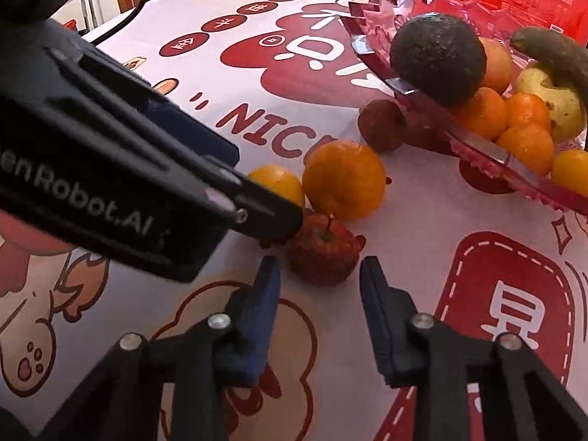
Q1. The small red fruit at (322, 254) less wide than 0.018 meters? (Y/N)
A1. N

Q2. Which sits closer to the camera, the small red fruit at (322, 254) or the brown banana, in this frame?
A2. the small red fruit

